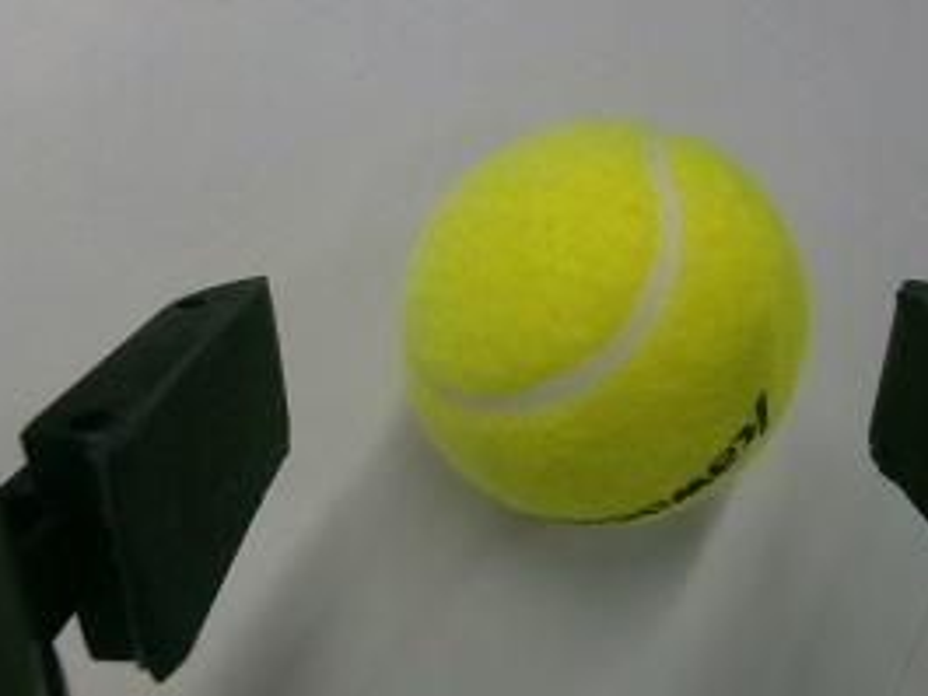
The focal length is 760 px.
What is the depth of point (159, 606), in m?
0.073
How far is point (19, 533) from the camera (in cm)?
6.7
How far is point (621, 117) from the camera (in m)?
0.193
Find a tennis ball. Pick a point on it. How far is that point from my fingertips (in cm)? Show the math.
Where the fingertips would meet: pixel (565, 355), depth ≈ 10.8 cm
Tennis ball: pixel (607, 288), depth ≈ 9.9 cm
Forward = object depth - fingertip depth = 9.9 - 10.8 = -0.9 cm
Right of the fingertips ≈ 0.5 cm
Down from the fingertips ≈ -0.8 cm
Total distance = √(forward² + right² + down²) = √((-0.9)² + 0.5² + (-0.8)²) = 1.3 cm
